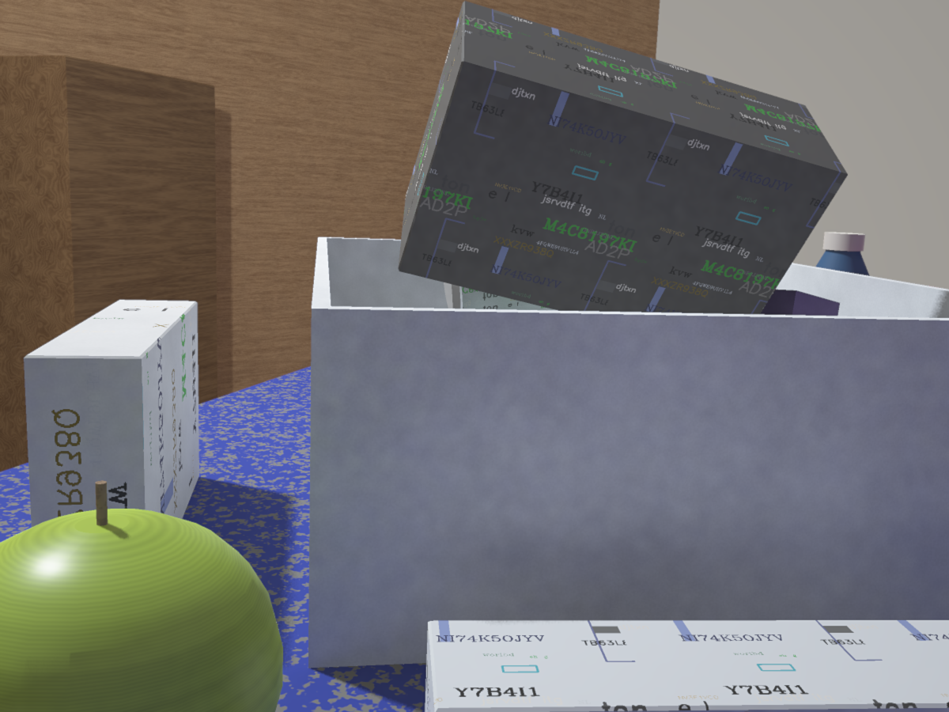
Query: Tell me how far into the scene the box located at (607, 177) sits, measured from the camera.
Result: around 39.7 cm
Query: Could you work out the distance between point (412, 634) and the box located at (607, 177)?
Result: around 20.4 cm
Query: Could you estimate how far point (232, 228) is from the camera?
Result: around 385.7 cm
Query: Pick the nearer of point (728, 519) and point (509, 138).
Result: point (728, 519)
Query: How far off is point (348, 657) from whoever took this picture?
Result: around 31.2 cm
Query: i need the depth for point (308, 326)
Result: around 419.6 cm
